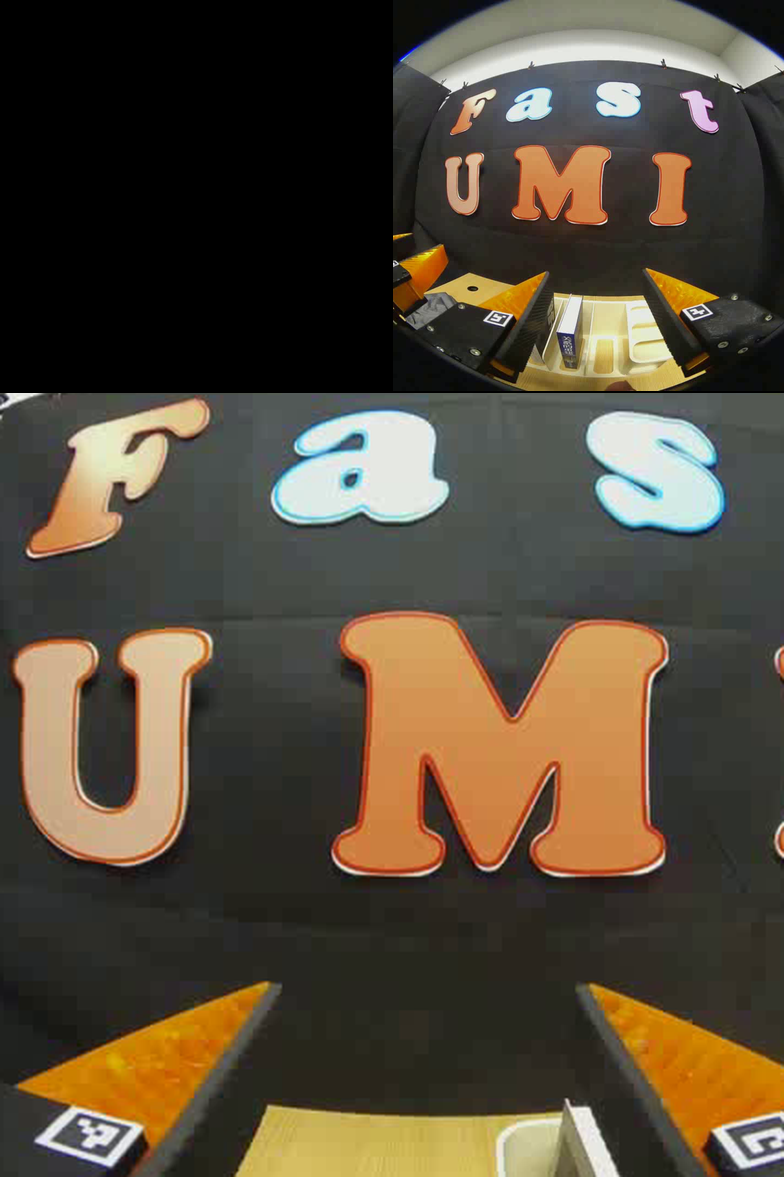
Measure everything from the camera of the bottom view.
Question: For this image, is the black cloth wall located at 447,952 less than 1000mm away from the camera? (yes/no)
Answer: Yes.

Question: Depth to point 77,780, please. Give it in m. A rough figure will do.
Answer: I'd estimate 0.66m.

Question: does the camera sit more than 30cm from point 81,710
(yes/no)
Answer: Yes.

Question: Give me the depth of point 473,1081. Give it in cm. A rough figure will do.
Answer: Maybe 68cm.

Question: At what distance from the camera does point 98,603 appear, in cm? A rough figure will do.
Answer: The depth is 65cm.

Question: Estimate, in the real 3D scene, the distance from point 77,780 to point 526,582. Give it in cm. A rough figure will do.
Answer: approx 61cm

